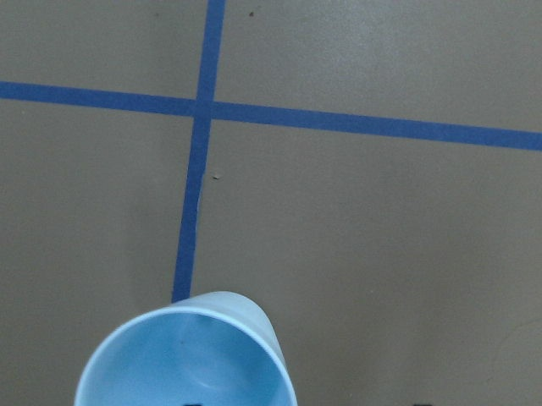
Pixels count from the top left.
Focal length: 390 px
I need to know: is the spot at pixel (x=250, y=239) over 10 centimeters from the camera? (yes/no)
Yes

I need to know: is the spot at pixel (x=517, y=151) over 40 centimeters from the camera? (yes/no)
No

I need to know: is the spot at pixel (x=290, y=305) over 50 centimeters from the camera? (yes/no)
No

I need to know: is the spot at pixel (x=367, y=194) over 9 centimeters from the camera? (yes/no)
Yes

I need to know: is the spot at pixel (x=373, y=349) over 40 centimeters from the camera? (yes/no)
No

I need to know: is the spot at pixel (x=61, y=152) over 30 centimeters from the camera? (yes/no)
No

